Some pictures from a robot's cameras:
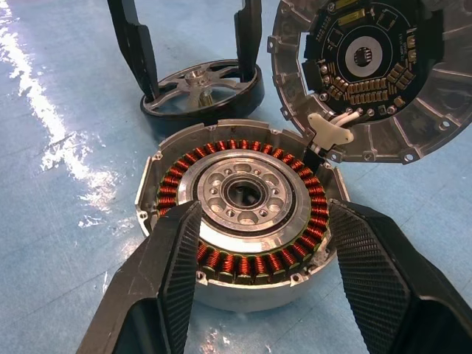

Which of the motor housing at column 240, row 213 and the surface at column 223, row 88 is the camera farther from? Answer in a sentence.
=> For the motor housing at column 240, row 213 versus the surface at column 223, row 88, the deeper object is the surface at column 223, row 88.
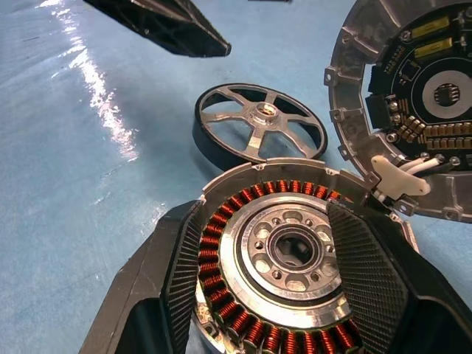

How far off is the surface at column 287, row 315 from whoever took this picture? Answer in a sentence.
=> The z-distance from the camera to the surface at column 287, row 315 is 4.0 inches.
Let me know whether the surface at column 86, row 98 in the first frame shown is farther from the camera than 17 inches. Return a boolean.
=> False
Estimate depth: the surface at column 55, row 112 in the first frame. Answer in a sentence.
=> In camera coordinates, the surface at column 55, row 112 in the first frame has a depth of 8.4 inches.
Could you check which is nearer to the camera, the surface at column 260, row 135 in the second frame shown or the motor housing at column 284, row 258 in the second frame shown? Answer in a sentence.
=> For the surface at column 260, row 135 in the second frame shown versus the motor housing at column 284, row 258 in the second frame shown, closer to the camera is the motor housing at column 284, row 258 in the second frame shown.
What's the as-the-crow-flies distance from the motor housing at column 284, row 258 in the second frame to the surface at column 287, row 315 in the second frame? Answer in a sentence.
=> A string stretched from the motor housing at column 284, row 258 in the second frame to the surface at column 287, row 315 in the second frame would measure 0.9 inches.
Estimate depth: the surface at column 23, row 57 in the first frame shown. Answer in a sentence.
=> The distance from the camera to the surface at column 23, row 57 in the first frame shown is 10.4 inches.
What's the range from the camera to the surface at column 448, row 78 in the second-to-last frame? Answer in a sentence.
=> The surface at column 448, row 78 in the second-to-last frame appears at a camera distance of 4.0 inches.
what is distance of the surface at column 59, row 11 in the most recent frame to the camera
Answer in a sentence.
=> The surface at column 59, row 11 in the most recent frame has a depth from the camera of 17.5 inches.
